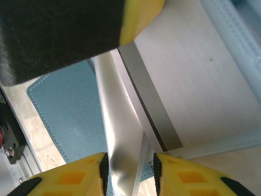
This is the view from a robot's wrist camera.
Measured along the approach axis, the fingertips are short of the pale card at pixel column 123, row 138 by 0.7 cm.
